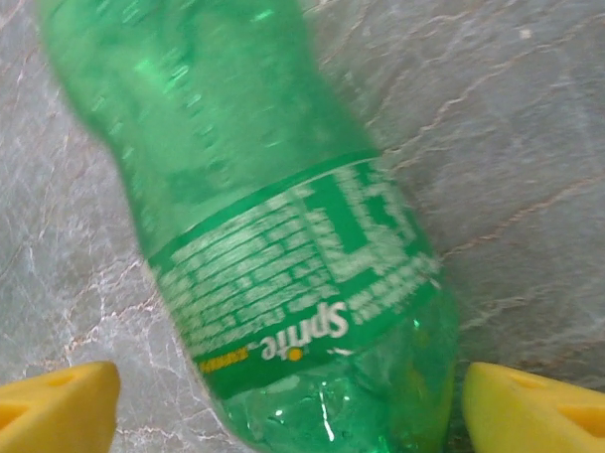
Question: What's the distance from my viewpoint to the green bottle seen at 294,265? Use a full sentence.
Answer: Along the camera's viewing axis, the green bottle seen at 294,265 is 6.1 cm out.

Question: Up or down in my own frame, to aim at the green bottle seen at 294,265? Use a full sentence.
Answer: In my own camera frame, to point at the green bottle seen at 294,265 I have to go up.

